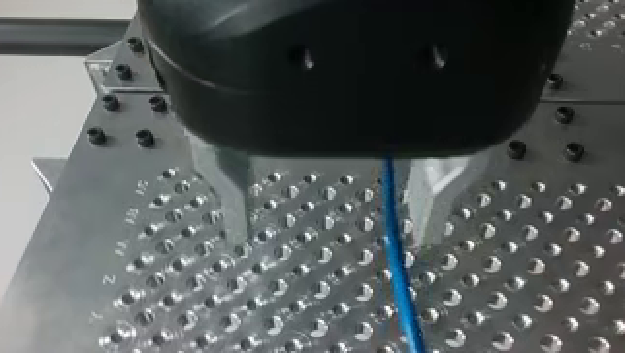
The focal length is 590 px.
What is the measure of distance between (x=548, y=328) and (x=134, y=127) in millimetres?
251

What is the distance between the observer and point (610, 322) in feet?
0.859

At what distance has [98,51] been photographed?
0.479 m

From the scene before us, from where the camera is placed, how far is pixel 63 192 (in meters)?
0.322

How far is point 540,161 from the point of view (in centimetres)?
32.7

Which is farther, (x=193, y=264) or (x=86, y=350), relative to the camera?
(x=193, y=264)

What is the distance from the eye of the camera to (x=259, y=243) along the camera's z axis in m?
0.295

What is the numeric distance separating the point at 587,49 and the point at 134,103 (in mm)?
293

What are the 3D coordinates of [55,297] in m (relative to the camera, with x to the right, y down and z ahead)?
(-0.123, 0.058, 0.276)

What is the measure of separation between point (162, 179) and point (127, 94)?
8.2cm

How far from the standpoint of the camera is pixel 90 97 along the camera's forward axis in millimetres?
1446

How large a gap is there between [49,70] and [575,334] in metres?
1.534

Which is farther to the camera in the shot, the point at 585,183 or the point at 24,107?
the point at 24,107

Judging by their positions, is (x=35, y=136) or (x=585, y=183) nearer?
(x=585, y=183)

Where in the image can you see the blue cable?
(398, 280)

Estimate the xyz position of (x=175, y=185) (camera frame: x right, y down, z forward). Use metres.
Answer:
(-0.076, 0.005, 0.323)

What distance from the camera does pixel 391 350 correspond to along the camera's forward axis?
25.5 centimetres

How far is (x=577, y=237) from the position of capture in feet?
0.964
